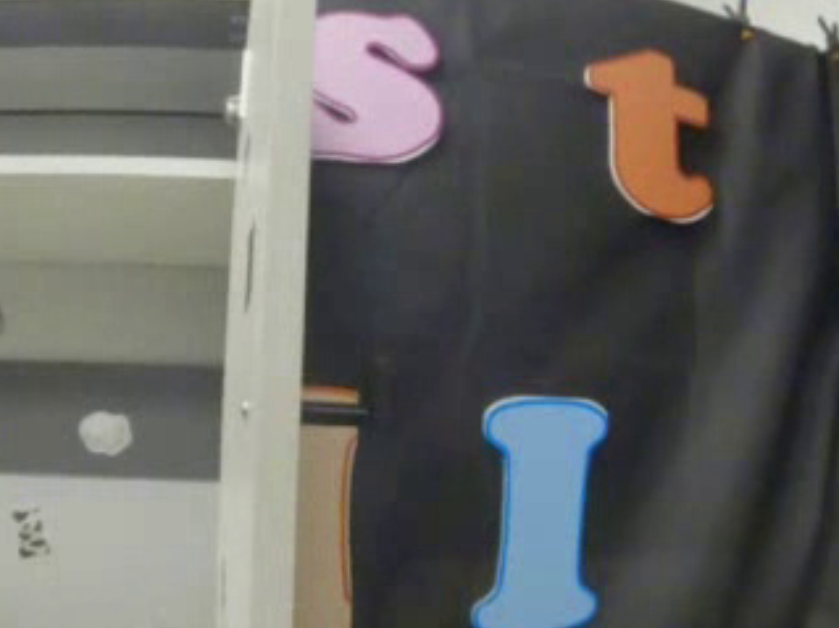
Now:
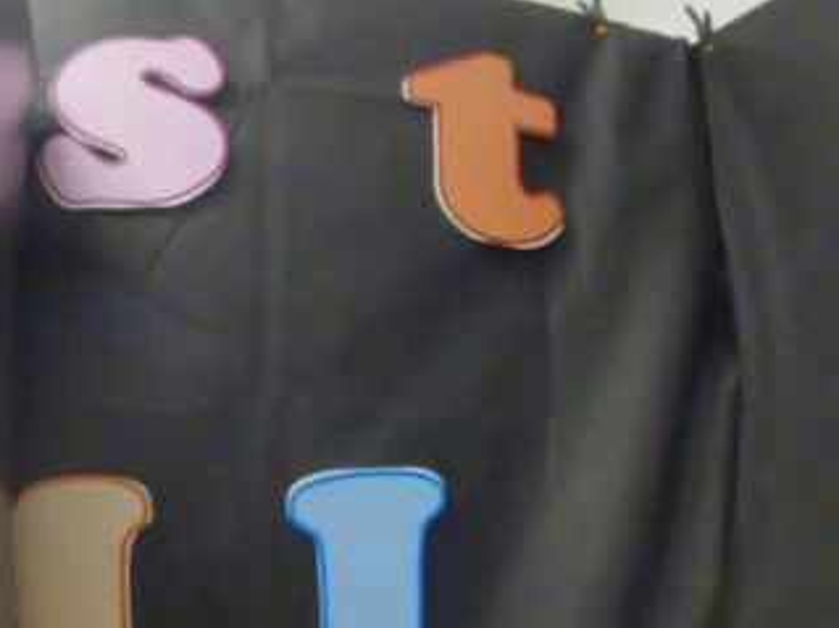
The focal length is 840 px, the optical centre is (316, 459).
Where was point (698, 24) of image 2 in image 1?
[827, 35]
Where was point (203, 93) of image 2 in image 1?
[420, 67]
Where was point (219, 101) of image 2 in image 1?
[434, 75]
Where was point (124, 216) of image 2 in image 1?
[356, 168]
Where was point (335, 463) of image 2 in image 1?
[521, 391]
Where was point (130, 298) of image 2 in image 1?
[360, 237]
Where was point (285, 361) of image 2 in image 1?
[486, 304]
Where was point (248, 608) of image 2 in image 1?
[443, 511]
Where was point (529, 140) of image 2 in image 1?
[687, 129]
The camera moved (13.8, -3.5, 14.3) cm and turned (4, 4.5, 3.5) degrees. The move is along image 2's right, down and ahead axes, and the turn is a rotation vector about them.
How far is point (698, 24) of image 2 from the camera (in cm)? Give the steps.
Same point in image 1: (827, 35)
Lens distortion: too large to triangulate
Depth ~ 98.0 cm
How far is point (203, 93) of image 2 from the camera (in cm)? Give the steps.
Same point in image 1: (420, 67)
Lens distortion: too large to triangulate
Depth ~ 80.0 cm
